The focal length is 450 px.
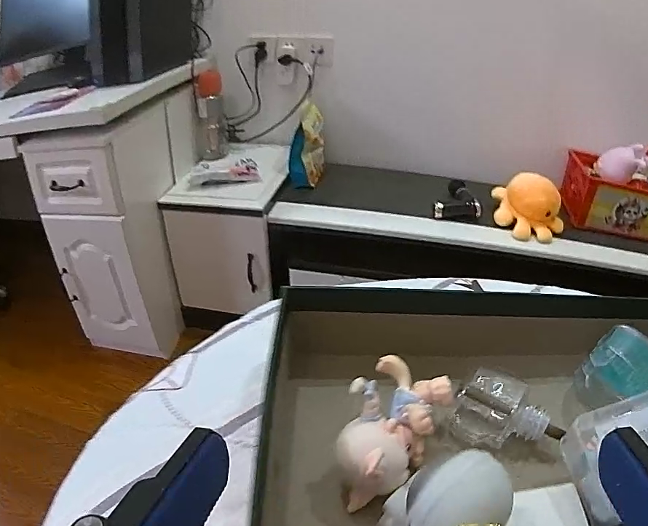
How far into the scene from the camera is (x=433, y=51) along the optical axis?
1128 millimetres

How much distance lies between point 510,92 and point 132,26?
1.022 meters

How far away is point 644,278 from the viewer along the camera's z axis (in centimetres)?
93.5

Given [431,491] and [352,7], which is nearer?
[431,491]

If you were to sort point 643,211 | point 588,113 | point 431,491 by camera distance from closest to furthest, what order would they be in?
point 431,491 < point 643,211 < point 588,113

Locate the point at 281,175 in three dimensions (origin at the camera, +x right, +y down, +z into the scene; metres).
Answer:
(-0.118, -0.232, 1.184)

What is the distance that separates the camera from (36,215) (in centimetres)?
177.1

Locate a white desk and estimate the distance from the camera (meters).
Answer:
[57, 115], 0.840 meters

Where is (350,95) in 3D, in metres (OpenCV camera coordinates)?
(0.062, -0.487, 1.245)

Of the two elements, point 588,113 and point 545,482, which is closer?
point 545,482

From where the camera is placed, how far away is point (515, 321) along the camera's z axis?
272mm

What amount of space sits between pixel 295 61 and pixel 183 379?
113.4cm

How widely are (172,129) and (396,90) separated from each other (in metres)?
0.628

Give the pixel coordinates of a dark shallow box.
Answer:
(275, 406)

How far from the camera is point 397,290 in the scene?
26.6 cm

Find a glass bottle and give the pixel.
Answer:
[494,406]

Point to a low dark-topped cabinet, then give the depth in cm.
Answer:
[421,217], 107.9 cm

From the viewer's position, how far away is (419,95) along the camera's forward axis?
120.4cm

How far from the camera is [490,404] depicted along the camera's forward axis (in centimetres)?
24.1

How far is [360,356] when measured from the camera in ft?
0.937

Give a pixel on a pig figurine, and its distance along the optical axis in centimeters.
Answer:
[402, 425], 20.5 centimeters

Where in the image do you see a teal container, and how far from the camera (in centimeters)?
(625,366), 21.8 centimeters

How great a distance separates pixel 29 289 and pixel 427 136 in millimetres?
1562
